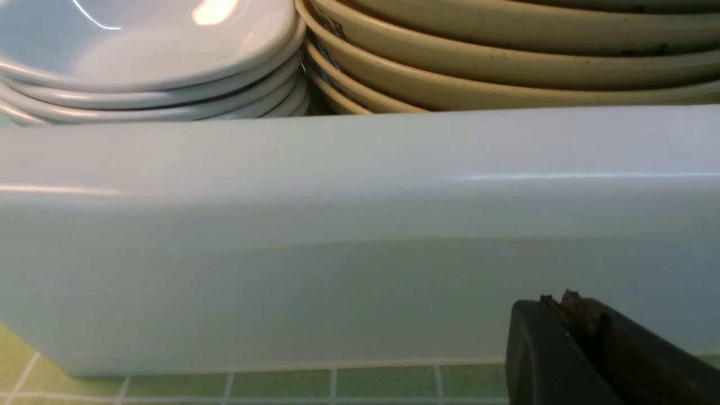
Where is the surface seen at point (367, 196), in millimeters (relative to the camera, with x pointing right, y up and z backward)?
(1, 3, -140)

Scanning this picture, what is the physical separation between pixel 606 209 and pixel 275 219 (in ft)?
0.307

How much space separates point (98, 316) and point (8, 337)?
90 mm

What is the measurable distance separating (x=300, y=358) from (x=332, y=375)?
1.7cm

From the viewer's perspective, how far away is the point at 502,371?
221 mm

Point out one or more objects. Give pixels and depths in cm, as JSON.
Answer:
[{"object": "white box", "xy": [337, 225], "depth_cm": 14.7}]

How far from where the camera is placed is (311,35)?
0.247 meters

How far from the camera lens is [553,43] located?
0.190 meters

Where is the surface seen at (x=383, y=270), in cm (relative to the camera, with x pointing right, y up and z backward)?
(0.7, -2.0, -16.5)

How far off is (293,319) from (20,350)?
0.138 metres

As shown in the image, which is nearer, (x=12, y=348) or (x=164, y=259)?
(x=164, y=259)

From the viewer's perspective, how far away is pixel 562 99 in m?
0.203

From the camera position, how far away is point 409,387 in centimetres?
21.6

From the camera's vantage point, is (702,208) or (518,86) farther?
(518,86)

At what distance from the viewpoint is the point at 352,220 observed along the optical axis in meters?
0.145

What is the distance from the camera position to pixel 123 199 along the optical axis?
0.140 metres

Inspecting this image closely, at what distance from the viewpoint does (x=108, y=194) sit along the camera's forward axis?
14.1 centimetres
